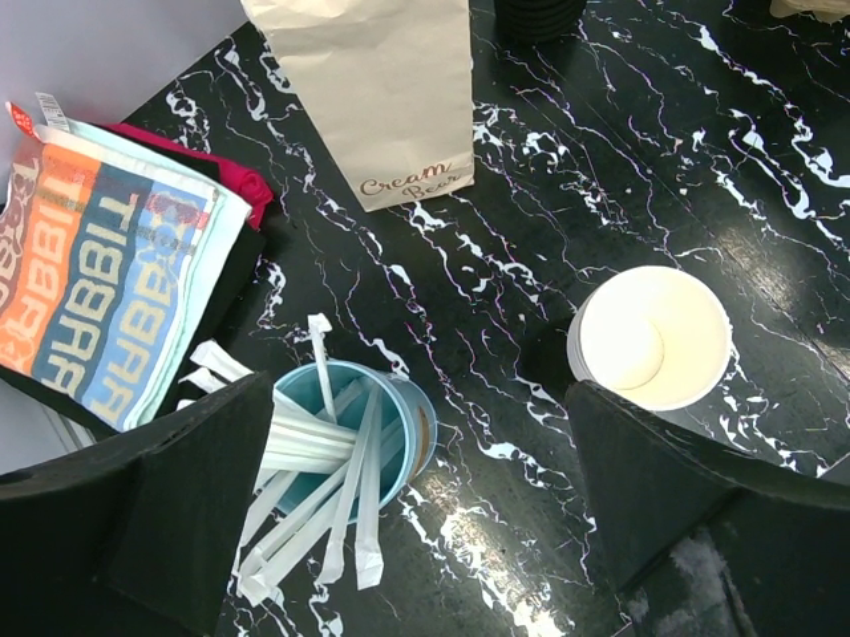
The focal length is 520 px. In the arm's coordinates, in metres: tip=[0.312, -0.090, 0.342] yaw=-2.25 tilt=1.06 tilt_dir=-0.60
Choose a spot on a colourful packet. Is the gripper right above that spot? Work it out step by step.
Colourful packet: pixel (120, 266)
Going straight down, the gripper lands at: (473, 412)
Error right in the image ≈ -0.329 m
Error up in the image ≈ 0.133 m
Image right, in the arm's axes = (cos(yaw), sin(yaw)) = (cos(-2.25), sin(-2.25)) = (-0.628, -0.778)
Image up, in the arm's axes = (-sin(yaw), cos(yaw)) = (0.778, -0.628)
Move = error right · image right + error up · image up = -0.329 · (-0.628, -0.778) + 0.133 · (0.778, -0.628) = (0.310, 0.172) m
Goal = tip + move = (0.312, -0.090) + (0.310, 0.172) = (0.622, 0.082) m
Distance to move = √(0.310² + 0.172²) = 0.355 m
Lined up (within 0.02 m)? 0.355 ≥ 0.02, so no
